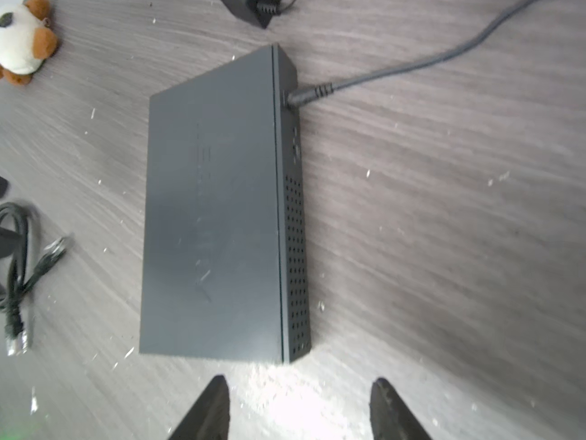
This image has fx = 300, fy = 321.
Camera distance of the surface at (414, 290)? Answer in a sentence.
The range from the camera to the surface at (414, 290) is 5.6 inches.
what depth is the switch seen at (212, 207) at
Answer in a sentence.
The switch seen at (212, 207) lies at roughly 6.9 inches from the camera.
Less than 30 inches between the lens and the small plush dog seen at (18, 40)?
Yes.
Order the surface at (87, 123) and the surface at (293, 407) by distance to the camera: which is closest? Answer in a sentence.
Between the surface at (87, 123) and the surface at (293, 407), the one closer to the camera is the surface at (293, 407).
